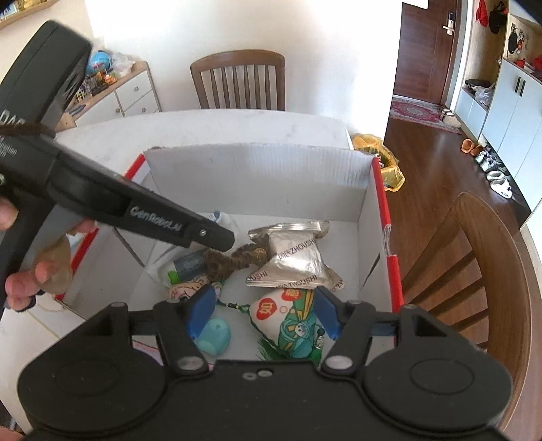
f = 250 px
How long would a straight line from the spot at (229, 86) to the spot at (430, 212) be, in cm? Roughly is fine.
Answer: I'd say 133 cm.
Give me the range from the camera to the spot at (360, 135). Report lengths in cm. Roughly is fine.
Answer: 123 cm from the camera.
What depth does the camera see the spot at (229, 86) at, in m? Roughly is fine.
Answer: About 1.10 m from the camera.
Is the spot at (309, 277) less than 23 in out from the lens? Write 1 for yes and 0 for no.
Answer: 1
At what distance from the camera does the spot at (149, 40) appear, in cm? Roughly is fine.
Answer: Depth: 96 cm.
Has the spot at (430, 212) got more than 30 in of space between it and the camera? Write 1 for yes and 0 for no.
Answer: 1
